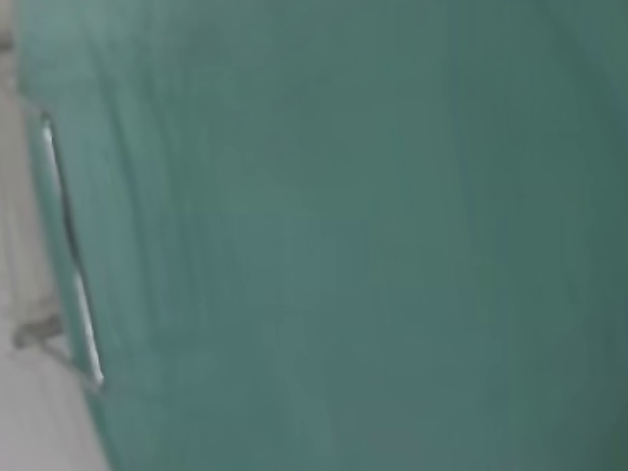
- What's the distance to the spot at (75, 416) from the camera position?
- 33.5 cm
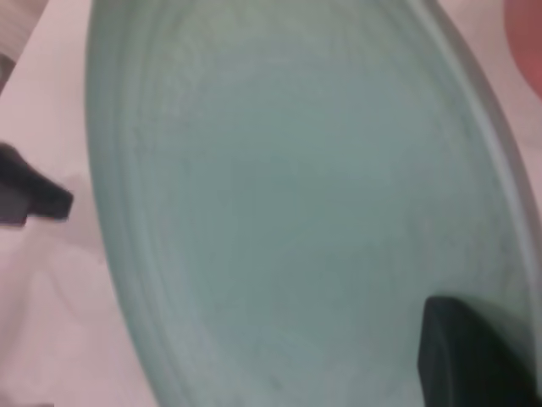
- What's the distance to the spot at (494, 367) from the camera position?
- 9.4 cm
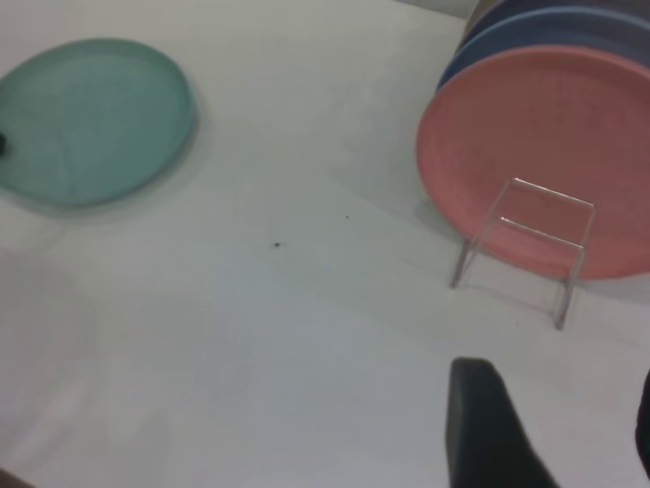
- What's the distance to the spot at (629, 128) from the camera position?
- 38.3 cm
